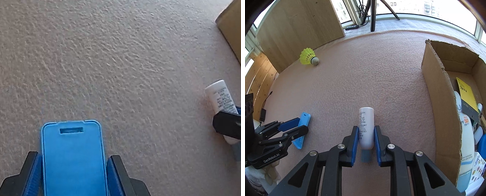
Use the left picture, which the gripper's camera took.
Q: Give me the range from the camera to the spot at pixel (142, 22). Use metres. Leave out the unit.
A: 0.211
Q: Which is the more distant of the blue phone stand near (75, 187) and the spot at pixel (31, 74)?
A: spot at pixel (31, 74)
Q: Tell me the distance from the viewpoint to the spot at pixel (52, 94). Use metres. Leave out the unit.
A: 0.142
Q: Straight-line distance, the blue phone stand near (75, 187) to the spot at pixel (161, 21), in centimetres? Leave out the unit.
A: 18.4
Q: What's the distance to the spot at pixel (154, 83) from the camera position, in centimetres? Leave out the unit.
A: 18.3
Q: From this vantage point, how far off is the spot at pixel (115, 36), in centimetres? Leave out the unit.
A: 18.8
